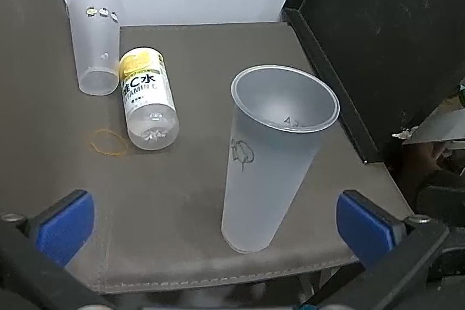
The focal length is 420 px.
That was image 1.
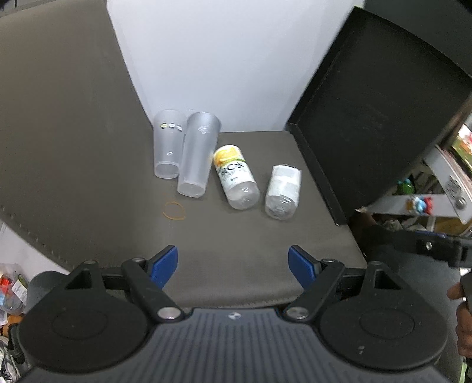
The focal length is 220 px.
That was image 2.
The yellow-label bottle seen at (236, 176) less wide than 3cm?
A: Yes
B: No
B
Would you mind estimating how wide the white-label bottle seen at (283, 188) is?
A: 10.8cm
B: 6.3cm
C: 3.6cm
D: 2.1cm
B
